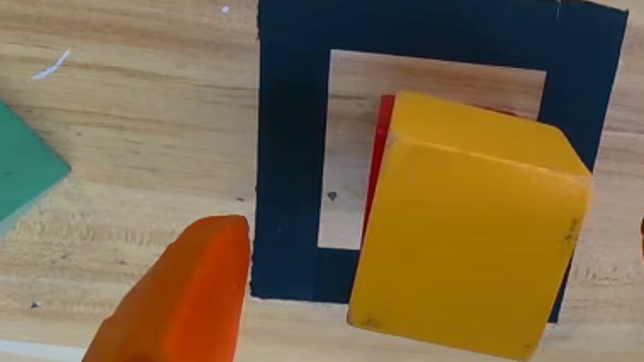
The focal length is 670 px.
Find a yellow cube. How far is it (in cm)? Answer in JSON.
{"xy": [483, 192], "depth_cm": 12.0}
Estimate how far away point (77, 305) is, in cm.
21.8
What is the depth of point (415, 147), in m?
0.118
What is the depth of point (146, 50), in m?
0.188
